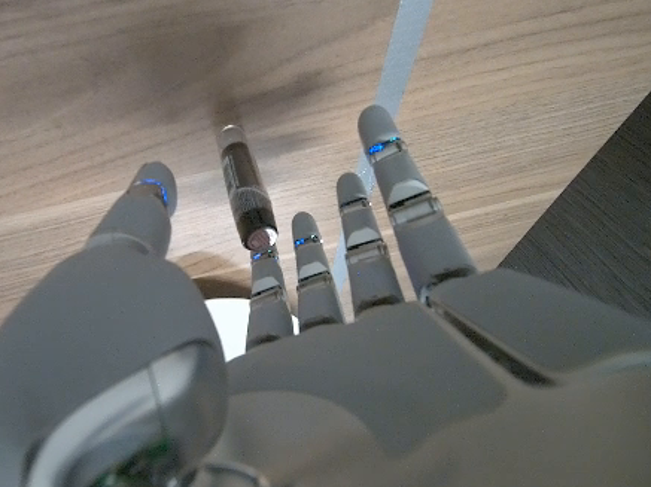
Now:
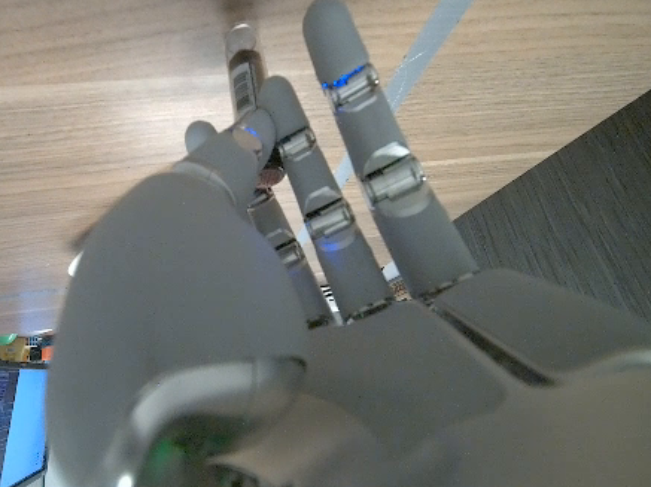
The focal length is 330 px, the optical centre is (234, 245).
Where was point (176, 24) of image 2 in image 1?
[162, 138]
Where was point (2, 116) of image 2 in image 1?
[30, 236]
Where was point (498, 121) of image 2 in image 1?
[484, 169]
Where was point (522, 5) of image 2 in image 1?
[456, 69]
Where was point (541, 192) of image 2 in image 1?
[590, 242]
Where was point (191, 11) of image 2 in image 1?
[172, 126]
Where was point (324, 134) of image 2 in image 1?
[315, 209]
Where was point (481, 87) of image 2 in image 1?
[452, 141]
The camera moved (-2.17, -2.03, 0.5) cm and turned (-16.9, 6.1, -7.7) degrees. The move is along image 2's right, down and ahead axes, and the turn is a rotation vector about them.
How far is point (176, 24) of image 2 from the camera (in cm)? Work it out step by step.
In image 1: (162, 138)
Lens distortion: small, but non-square pixels can throw off triangulation
Estimated depth: about 15.8 cm
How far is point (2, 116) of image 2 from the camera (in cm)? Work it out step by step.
In image 1: (30, 236)
Lens distortion: small, but non-square pixels can throw off triangulation
Estimated depth: about 19.2 cm
